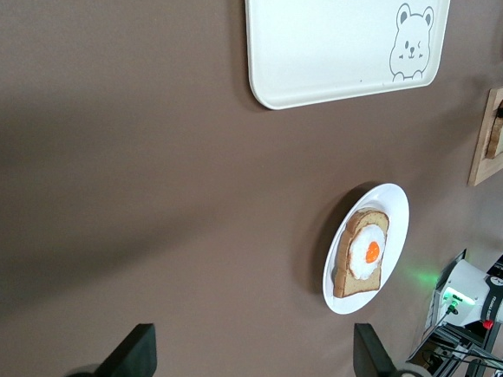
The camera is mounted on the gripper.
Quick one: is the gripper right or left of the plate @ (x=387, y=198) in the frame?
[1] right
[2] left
2
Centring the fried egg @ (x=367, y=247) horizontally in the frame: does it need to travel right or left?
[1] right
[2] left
2
